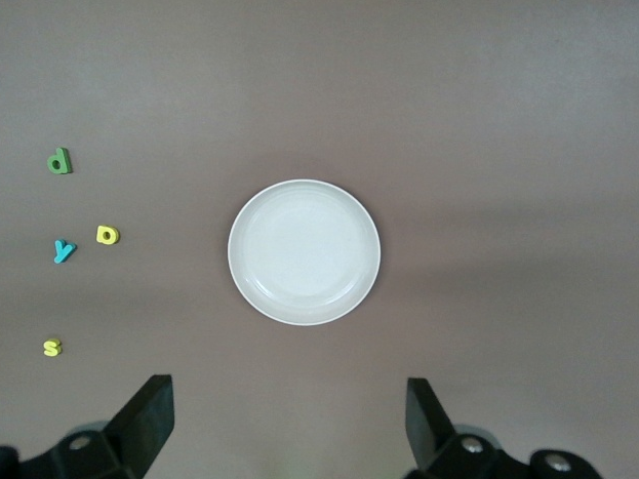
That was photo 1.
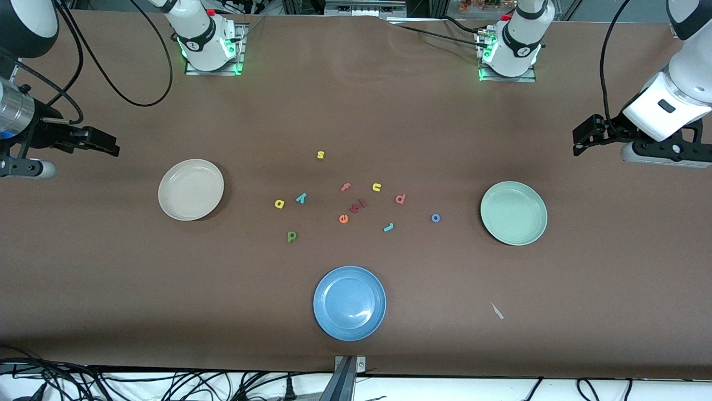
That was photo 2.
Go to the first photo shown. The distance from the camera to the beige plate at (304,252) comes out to 536 mm.
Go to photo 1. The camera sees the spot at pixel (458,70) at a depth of 481 mm.
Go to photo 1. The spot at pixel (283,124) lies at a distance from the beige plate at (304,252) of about 168 mm.
